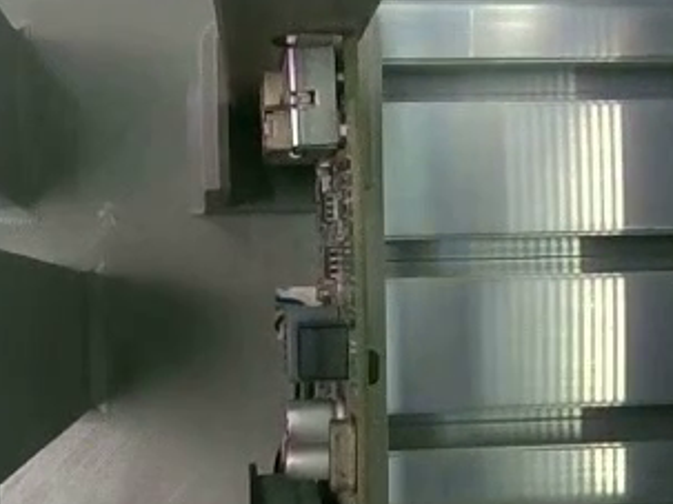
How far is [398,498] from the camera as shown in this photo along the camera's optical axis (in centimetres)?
19.9

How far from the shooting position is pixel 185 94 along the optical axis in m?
0.193

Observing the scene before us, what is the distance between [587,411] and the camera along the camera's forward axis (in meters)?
0.206

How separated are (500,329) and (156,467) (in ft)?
0.276

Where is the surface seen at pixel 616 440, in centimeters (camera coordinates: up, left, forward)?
(-4.4, -6.5, 20.6)

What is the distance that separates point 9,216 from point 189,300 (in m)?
0.043

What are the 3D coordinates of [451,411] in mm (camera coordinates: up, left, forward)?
(-37, -26, 202)

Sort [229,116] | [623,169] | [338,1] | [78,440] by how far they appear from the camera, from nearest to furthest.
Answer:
1. [338,1]
2. [229,116]
3. [78,440]
4. [623,169]

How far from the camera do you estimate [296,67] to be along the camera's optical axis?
11.5 cm

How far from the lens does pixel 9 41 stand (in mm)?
174

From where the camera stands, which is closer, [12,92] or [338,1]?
[338,1]

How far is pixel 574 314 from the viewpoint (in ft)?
0.678

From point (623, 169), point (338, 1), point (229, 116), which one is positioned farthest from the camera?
point (623, 169)

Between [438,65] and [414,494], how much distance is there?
9.8cm

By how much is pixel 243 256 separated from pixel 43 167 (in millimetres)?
47

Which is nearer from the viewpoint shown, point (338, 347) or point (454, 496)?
point (338, 347)

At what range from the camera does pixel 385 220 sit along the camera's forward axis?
202 mm

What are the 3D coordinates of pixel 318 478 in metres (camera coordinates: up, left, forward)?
(-0.032, 0.003, 0.123)

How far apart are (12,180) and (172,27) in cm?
5.0

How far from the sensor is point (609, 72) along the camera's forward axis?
0.211 metres

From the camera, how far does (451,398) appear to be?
0.202 m

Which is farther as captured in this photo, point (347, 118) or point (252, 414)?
point (252, 414)

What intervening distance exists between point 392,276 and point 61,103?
8.3 cm
